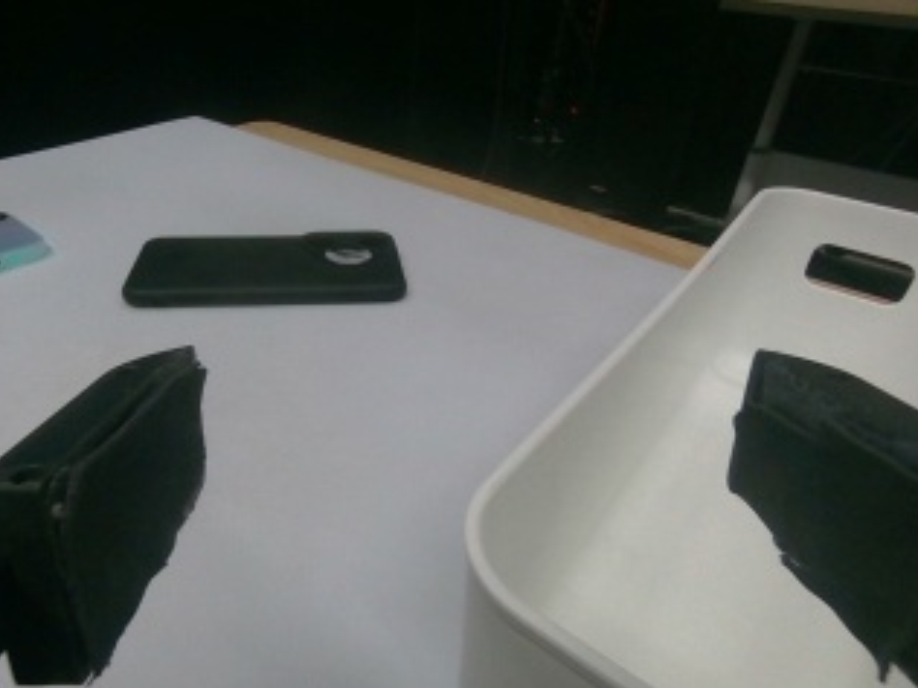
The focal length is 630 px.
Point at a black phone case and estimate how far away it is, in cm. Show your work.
Position in the image: (321, 268)
Endpoints: (131, 272), (398, 266)
Apparent span = sqrt((398 - 131)**2 + (272 - 266)**2) = 267 px
Real span ~ 15.9 cm
Distance from the camera = focal length * real span / apparent span = 630 * 15.9 / 267 = 37.5 cm
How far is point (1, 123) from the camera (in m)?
1.03
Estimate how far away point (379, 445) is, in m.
0.27
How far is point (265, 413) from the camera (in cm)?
28.8
